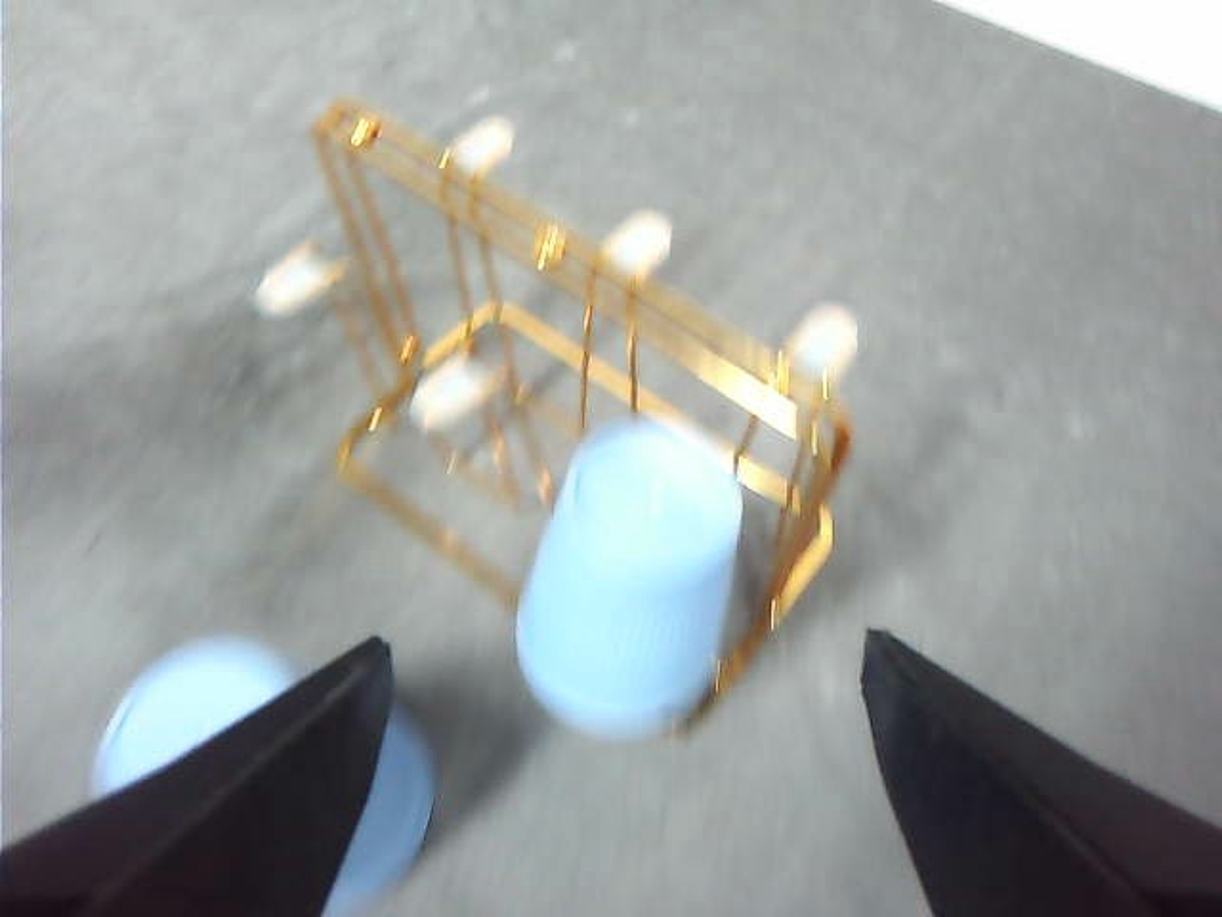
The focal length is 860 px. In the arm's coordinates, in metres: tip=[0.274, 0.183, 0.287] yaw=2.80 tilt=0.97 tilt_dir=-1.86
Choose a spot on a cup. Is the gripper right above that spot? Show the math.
Cup: at (625, 597)
Where the gripper would land: (669, 903)
Error right in the picture ~ -0.009 m
Error up in the picture ~ 0.065 m
Picture right, in the arm's axes = (cos(yaw), sin(yaw)) = (cos(2.80), sin(2.80)) = (-0.942, 0.335)
Picture up, in the arm's axes = (-sin(yaw), cos(yaw)) = (-0.335, -0.942)
Move = error right * picture right + error up * picture up = -0.009 * (-0.942, 0.335) + 0.065 * (-0.335, -0.942) = (-0.013, -0.064) m
New position = tip + move = (0.274, 0.183) + (-0.013, -0.064) = (0.261, 0.119) m
Length of the move = sqrt((-0.013)**2 + (-0.064)**2) = 0.065 m
Lined up (within 0.02 m)? 0.065 >= 0.02, so no
